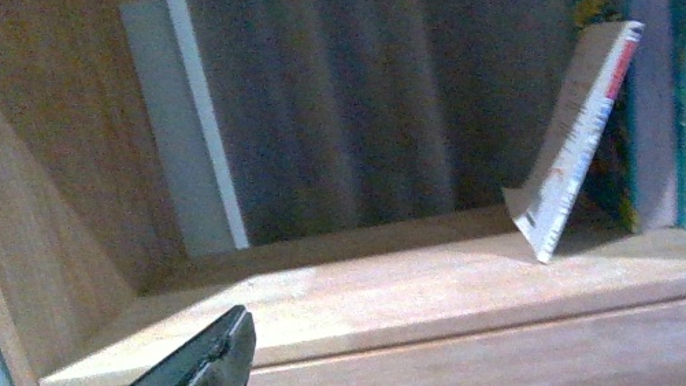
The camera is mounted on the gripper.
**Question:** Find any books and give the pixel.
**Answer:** (641, 97)

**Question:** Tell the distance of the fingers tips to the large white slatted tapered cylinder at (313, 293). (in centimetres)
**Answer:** not found

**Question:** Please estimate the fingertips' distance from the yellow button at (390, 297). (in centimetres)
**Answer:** no yellow button in this image

